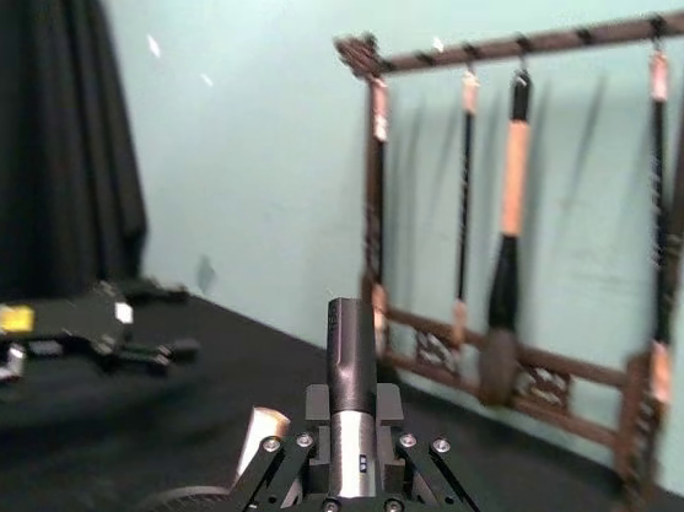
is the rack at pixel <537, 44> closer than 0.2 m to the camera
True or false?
False
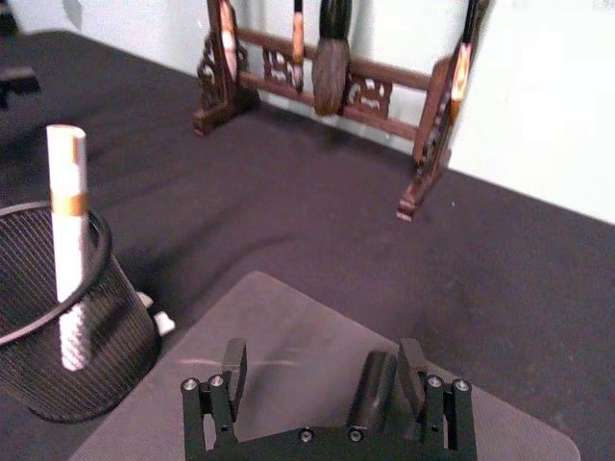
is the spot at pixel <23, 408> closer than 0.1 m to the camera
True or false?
False
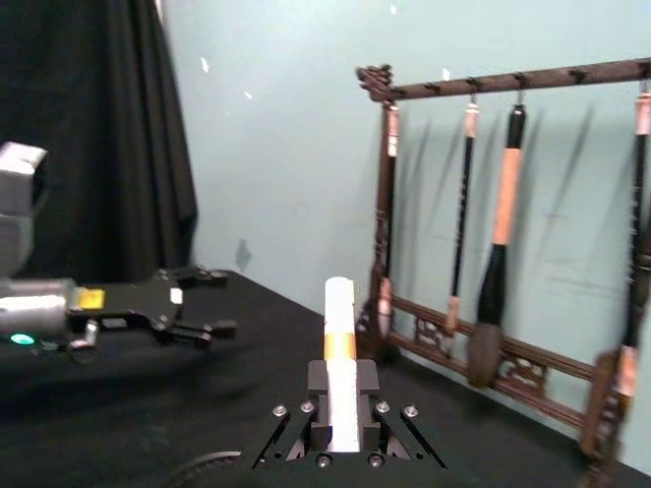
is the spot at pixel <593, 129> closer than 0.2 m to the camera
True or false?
False
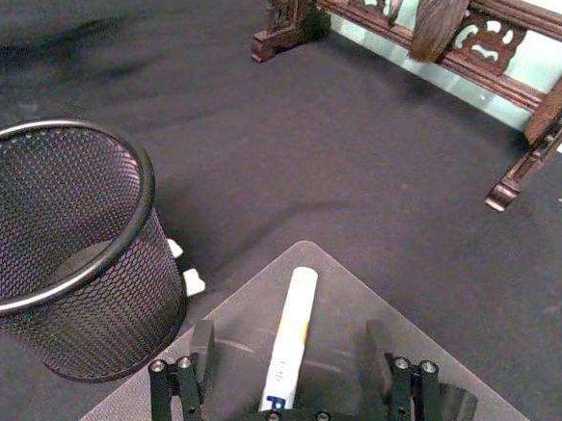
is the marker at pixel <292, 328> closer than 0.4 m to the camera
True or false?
True
